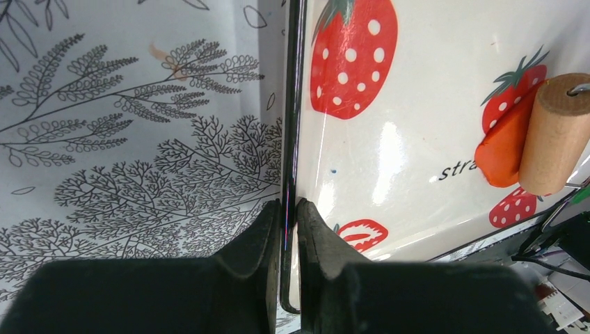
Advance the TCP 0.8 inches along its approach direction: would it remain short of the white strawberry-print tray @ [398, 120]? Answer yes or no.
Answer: Yes
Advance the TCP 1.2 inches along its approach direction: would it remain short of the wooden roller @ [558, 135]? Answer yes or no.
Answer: Yes
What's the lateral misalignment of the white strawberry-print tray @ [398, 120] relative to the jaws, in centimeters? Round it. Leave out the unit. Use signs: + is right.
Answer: +5
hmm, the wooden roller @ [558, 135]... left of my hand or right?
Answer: right
